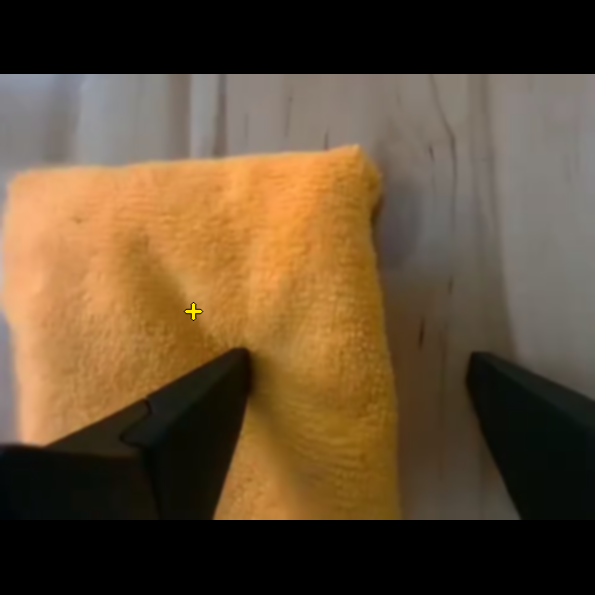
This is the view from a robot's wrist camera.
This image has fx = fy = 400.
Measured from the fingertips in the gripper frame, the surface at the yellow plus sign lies 4.9 cm left, 1.4 cm up and 0.8 cm forward.
